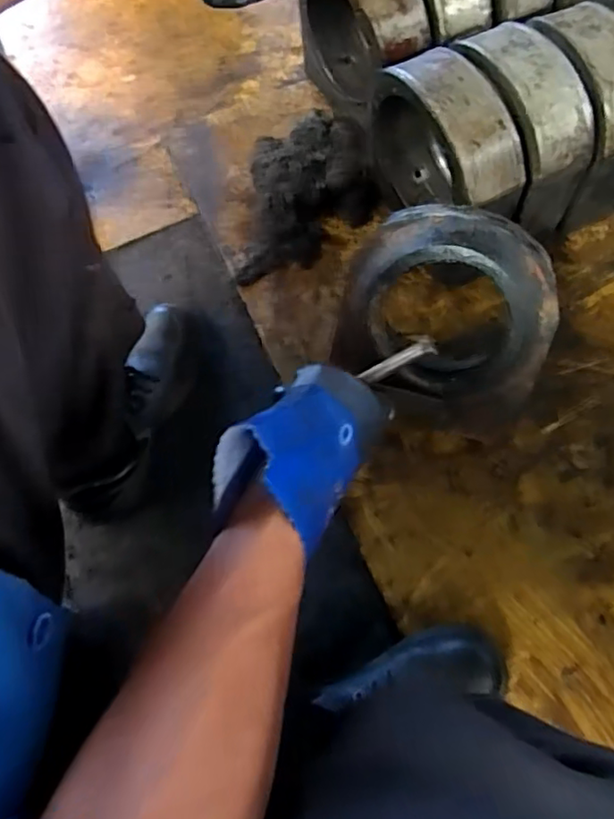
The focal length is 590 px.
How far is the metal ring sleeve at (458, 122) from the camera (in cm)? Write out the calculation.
Edge pixels: (448, 48), (448, 204)
Physical span ≈ 19.5 cm
Span in pixels = 204 - 48 = 156 px
Distance = focal length · physical span / span in pixels = 590 · 19.5 / 156 = 73.8 cm
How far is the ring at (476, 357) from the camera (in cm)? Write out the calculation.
Edge pixels: (338, 308), (559, 308)
Physical span ≈ 23.1 cm
Span in pixels = 559 - 338 = 221 px
Distance = focal length · physical span / span in pixels = 590 · 23.1 / 221 = 61.7 cm
